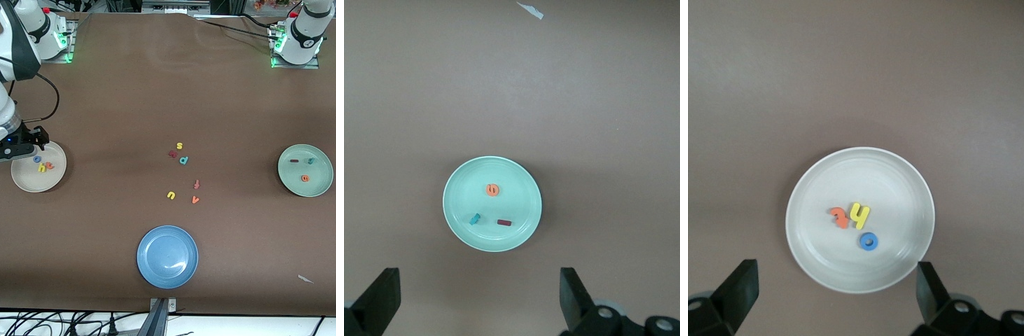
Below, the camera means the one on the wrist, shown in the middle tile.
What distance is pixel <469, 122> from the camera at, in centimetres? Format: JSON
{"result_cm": 52.9}
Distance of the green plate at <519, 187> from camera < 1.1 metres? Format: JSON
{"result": true}
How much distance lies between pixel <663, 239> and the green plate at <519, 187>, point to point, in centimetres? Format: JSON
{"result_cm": 30.4}
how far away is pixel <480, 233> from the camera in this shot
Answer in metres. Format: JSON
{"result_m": 0.560}
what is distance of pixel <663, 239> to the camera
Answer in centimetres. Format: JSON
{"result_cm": 55.0}
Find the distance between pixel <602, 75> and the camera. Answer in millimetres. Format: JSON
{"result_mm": 501}
